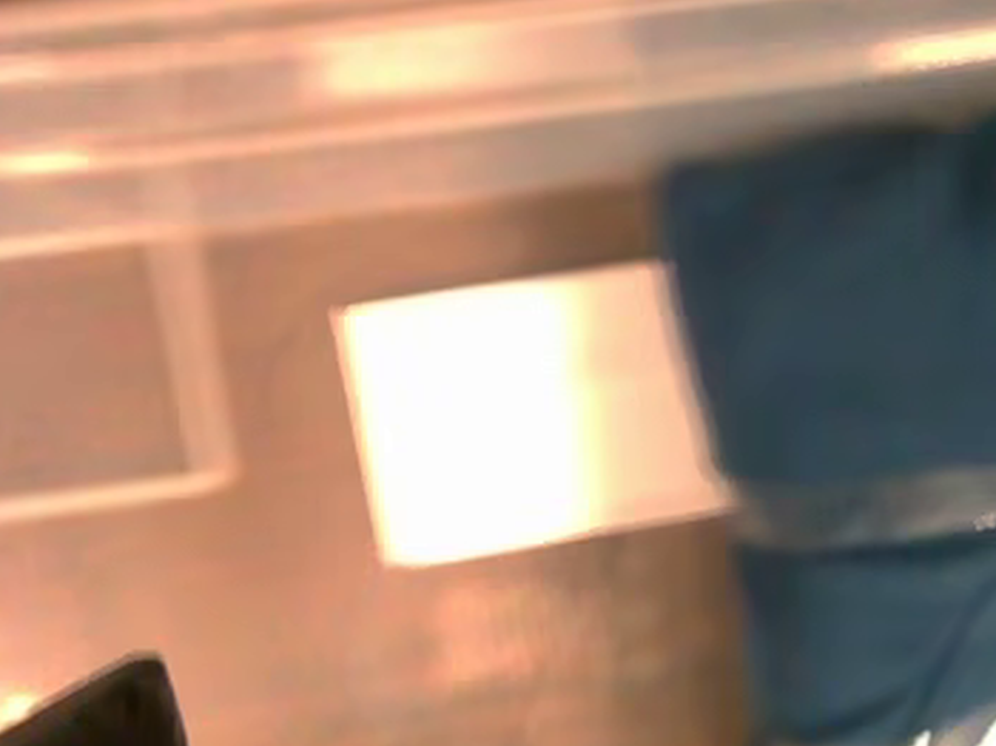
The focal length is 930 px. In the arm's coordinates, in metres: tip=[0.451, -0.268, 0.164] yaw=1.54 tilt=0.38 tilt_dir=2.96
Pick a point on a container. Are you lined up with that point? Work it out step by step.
Container: pixel (86, 197)
Going straight down, the gripper lands at: (600, 447)
Offset right in the picture ≈ -0.136 m
Offset up in the picture ≈ 0.067 m
Picture right, in the arm's axes = (cos(yaw), sin(yaw)) = (cos(1.54), sin(1.54)) = (0.031, 1.000)
Picture up, in the arm's axes = (-sin(yaw), cos(yaw)) = (-1.000, 0.031)
Move = offset right × picture right + offset up × picture up = -0.136 × (0.031, 1.000) + 0.067 × (-1.000, 0.031) = (-0.071, -0.134) m
Target = tip + move = (0.451, -0.268) + (-0.071, -0.134) = (0.380, -0.402) m
Length of the move = √((-0.071)² + (-0.134)²) = 0.152 m
Lined up (within 0.02 m)? 0.152 ≥ 0.02, so no
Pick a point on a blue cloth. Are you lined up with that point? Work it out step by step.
Blue cloth: pixel (966, 291)
Going straight down, the gripper lands at: (600, 447)
Offset right in the picture ≈ 0.070 m
Offset up in the picture ≈ 0.043 m
Picture right, in the arm's axes = (cos(yaw), sin(yaw)) = (cos(1.54), sin(1.54)) = (0.031, 1.000)
Picture up, in the arm's axes = (-sin(yaw), cos(yaw)) = (-1.000, 0.031)
Move = offset right × picture right + offset up × picture up = 0.070 × (0.031, 1.000) + 0.043 × (-1.000, 0.031) = (-0.041, 0.071) m
Target = tip + move = (0.451, -0.268) + (-0.041, 0.071) = (0.410, -0.197) m
Length of the move = √((-0.041)² + 0.071²) = 0.082 m
Lined up (within 0.02 m)? 0.082 ≥ 0.02, so no
